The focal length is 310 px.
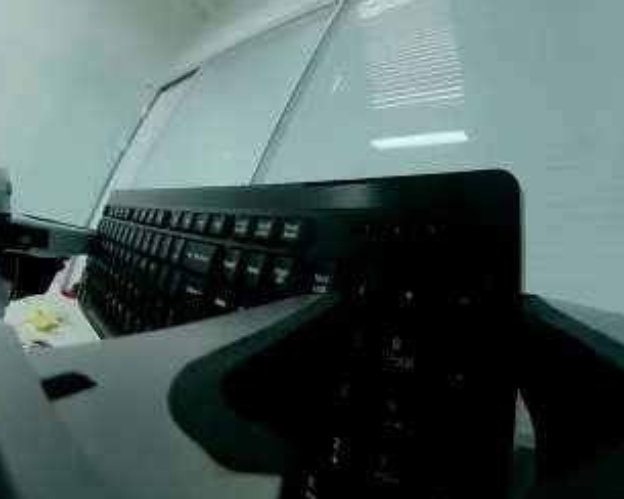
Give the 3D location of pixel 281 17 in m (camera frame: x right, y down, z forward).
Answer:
(-0.263, -1.226, 1.456)

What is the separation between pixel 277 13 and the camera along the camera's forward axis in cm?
154.8

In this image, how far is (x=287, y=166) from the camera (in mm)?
916

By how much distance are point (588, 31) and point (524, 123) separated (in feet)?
0.99

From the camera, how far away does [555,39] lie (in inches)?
16.71

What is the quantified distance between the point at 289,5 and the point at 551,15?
5.117ft

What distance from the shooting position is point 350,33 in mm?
977

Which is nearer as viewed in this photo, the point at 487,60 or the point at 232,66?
the point at 487,60

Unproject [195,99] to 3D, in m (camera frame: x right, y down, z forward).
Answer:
(-0.772, -0.862, 1.845)

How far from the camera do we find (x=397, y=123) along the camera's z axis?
676 mm

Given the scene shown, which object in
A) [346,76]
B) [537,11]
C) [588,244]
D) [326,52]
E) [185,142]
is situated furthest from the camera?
[185,142]

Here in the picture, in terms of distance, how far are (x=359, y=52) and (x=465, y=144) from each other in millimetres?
597

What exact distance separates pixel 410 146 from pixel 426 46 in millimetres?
351

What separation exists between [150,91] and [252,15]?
5.245 feet

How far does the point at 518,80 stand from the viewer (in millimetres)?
477

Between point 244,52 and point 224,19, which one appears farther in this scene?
point 224,19

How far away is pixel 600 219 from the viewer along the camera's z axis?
337mm

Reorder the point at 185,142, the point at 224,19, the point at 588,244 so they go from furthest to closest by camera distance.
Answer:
the point at 224,19
the point at 185,142
the point at 588,244

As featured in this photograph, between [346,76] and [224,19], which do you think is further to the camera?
[224,19]

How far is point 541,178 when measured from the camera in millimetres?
417

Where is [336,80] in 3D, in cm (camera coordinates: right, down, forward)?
(5.1, -53.2, 91.2)

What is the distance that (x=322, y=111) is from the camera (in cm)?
90.3

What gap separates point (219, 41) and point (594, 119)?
8.004ft
